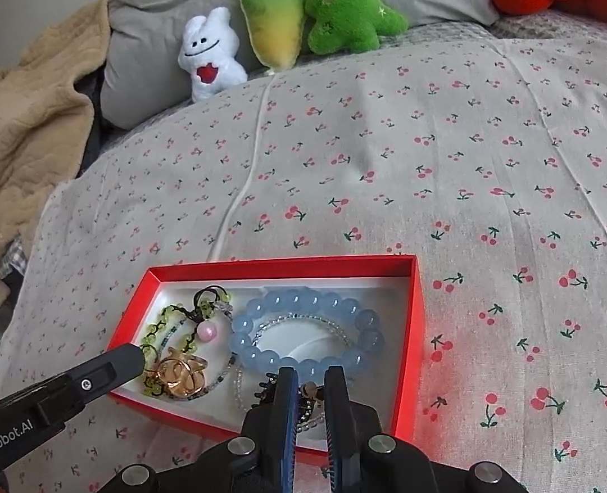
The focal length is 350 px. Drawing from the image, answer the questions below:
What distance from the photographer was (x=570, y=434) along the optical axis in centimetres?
10.4

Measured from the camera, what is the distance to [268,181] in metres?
0.331

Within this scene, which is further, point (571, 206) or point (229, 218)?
point (229, 218)

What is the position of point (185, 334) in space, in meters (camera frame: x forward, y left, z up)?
(0.197, 0.072, -0.052)

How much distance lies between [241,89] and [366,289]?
0.400 metres

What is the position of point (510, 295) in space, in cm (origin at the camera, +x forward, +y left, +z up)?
(16.8, -11.6, -2.5)

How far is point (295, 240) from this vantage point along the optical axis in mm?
257

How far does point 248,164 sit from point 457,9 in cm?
53.5

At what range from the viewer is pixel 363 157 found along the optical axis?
29.2 centimetres

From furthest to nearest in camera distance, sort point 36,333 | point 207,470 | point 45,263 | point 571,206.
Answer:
1. point 45,263
2. point 36,333
3. point 571,206
4. point 207,470

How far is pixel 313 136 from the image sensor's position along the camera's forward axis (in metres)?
0.341

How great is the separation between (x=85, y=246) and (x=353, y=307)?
463 mm

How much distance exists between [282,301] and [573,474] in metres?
0.172

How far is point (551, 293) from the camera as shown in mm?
156

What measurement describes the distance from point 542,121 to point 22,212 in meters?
1.101

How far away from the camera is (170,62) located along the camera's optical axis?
2.062ft

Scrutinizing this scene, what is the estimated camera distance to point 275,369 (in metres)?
0.154

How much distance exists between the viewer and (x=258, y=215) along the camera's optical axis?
29.0 cm

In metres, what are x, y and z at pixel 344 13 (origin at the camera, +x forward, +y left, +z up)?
(0.459, -0.060, 0.377)

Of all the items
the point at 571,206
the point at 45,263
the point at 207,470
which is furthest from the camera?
the point at 45,263

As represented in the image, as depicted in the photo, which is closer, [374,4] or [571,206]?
[571,206]

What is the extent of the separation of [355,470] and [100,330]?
0.987 feet

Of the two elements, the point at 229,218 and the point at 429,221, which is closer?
the point at 429,221
